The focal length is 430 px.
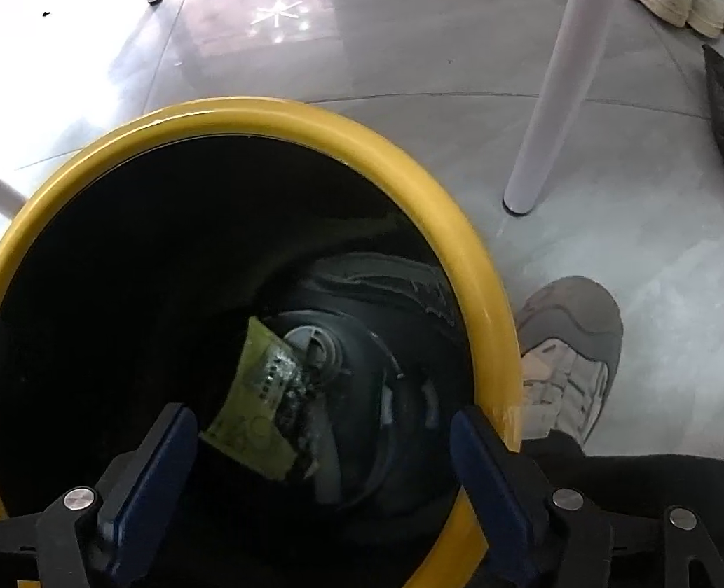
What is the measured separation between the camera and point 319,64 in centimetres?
47.6

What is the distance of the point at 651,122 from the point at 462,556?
0.539 meters

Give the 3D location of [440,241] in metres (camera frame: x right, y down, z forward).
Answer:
(0.025, -0.016, 0.134)

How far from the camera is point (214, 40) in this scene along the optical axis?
0.513 meters

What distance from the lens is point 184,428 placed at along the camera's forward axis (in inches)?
3.77

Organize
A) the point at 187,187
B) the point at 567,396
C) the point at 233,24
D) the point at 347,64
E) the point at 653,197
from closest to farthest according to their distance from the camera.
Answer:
1. the point at 187,187
2. the point at 567,396
3. the point at 653,197
4. the point at 347,64
5. the point at 233,24

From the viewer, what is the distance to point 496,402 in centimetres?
11.6

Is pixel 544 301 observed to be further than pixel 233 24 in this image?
No

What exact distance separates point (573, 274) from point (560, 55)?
21.7 centimetres

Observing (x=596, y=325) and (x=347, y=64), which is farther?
(x=347, y=64)

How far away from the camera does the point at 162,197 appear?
193 mm

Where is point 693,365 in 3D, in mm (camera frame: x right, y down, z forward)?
(333, 70, 334)

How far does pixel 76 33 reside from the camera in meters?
0.583

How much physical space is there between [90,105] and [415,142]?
47.4 centimetres

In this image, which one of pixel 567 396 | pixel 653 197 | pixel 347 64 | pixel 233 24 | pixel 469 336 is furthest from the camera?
pixel 233 24

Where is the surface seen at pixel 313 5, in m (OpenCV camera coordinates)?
(-0.061, -0.414, 0.518)

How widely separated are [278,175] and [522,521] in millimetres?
162

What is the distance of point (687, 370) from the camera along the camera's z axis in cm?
33.4

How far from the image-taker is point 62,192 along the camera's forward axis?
159 mm

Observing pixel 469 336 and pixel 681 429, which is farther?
pixel 681 429

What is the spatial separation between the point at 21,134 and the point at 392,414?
0.705 meters

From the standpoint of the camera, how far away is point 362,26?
0.494 meters

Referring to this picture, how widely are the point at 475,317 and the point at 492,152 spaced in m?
0.346
